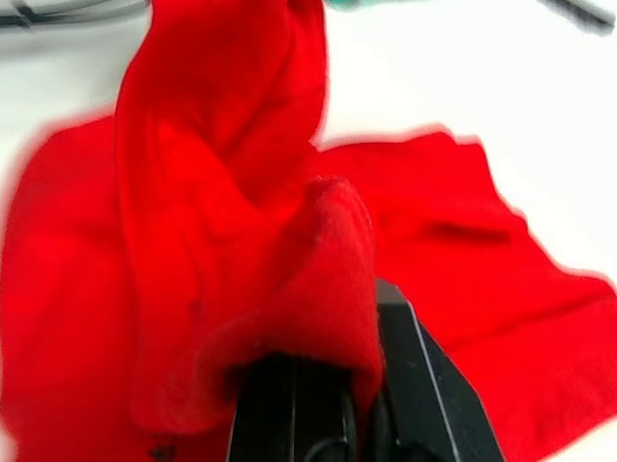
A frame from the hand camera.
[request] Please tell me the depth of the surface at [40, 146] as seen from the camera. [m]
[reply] Roughly 0.234m from the viewpoint.
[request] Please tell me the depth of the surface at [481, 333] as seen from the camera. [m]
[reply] Roughly 0.179m from the viewpoint.
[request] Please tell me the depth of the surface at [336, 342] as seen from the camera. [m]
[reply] Roughly 0.060m from the viewpoint.
